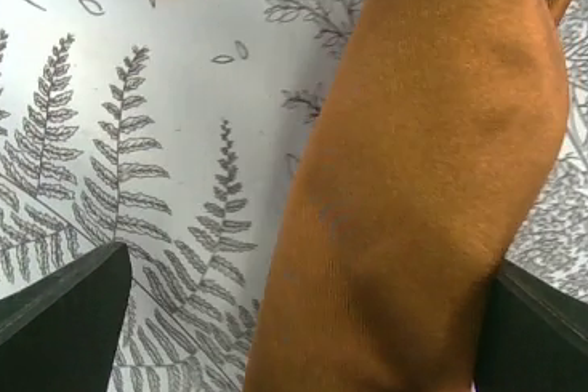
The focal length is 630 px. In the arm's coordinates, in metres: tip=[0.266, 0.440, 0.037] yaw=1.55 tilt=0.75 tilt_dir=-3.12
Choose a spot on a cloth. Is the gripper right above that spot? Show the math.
Cloth: pixel (156, 4)
Where the gripper would land: (291, 259)
Error right in the picture ~ -0.035 m
Error up in the picture ~ 0.061 m
Picture right, in the arm's axes = (cos(yaw), sin(yaw)) = (cos(1.55), sin(1.55)) = (0.021, 1.000)
Picture up, in the arm's axes = (-sin(yaw), cos(yaw)) = (-1.000, 0.021)
Move = error right * picture right + error up * picture up = -0.035 * (0.021, 1.000) + 0.061 * (-1.000, 0.021) = (-0.062, -0.034) m
Goal = tip + move = (0.266, 0.440) + (-0.062, -0.034) = (0.204, 0.406) m
Length of the move = sqrt((-0.062)**2 + (-0.034)**2) = 0.071 m
Lined up (within 0.02 m)? 0.071 >= 0.02, so no
